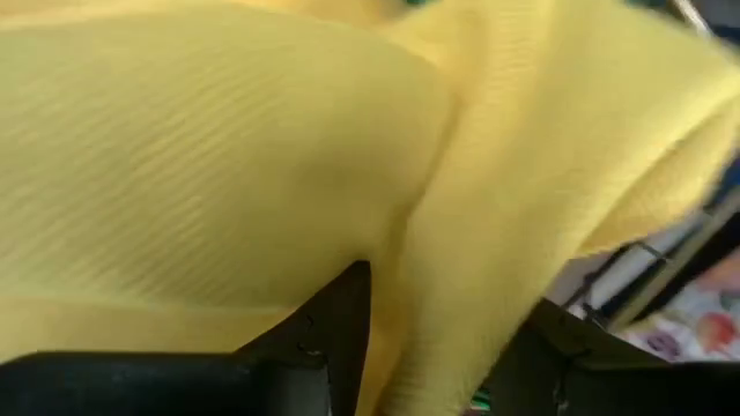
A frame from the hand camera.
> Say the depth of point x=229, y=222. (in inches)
about 3.4 inches
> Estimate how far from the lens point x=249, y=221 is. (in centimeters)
about 9.0 centimeters
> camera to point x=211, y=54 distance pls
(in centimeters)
about 8.1 centimeters
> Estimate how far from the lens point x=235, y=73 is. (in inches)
about 3.3 inches
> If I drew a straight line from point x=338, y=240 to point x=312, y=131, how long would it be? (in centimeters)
about 3.0 centimeters
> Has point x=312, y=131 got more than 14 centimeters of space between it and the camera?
no
